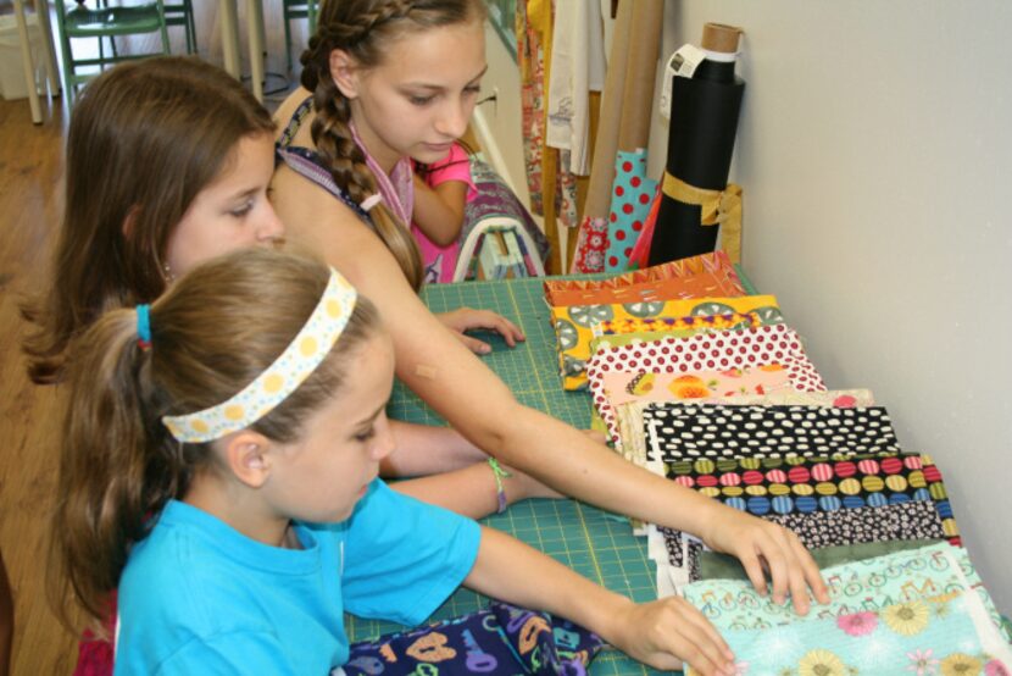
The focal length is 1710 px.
Prompt: Which is the closer of the two, the blue t-shirt at (x=283, y=589) or the gold tape on fabric roll at (x=712, y=210)?
Response: the blue t-shirt

Prompt: Which is the closer of the two, the polka dot headband at (x=274, y=373) or the point at (x=784, y=421)?
Response: the polka dot headband at (x=274, y=373)

Prompt: So how far is the blue t-shirt at (x=283, y=589) from the gold tape on fabric roll at (x=712, y=210)?
Response: 0.85 m

Prompt: Distance of the point at (x=693, y=369) from the lens?
Response: 1.81 m

Prompt: Camera-to-point at (x=313, y=225) range?
Response: 1.69 m

Prompt: How much distance separates the camera from the point at (x=118, y=134)?
Response: 1.60 m

